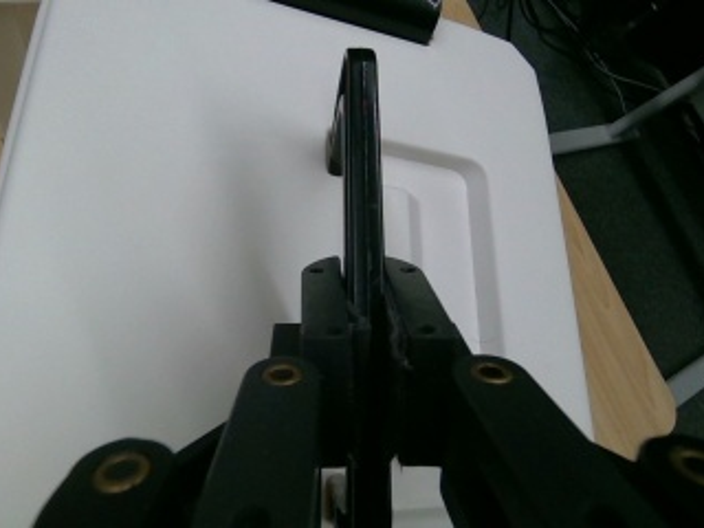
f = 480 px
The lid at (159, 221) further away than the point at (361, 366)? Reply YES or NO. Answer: YES
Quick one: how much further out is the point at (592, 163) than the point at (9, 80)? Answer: It's 48.8 inches deeper.
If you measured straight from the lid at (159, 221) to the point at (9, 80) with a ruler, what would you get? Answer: Close to 4.8 inches.
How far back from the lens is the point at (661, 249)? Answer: 57.9 inches from the camera.
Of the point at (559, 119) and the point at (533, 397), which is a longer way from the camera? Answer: The more distant is the point at (559, 119).
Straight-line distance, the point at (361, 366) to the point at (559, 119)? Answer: 61.9 inches
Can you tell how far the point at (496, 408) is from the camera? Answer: It's about 2.5 inches away.
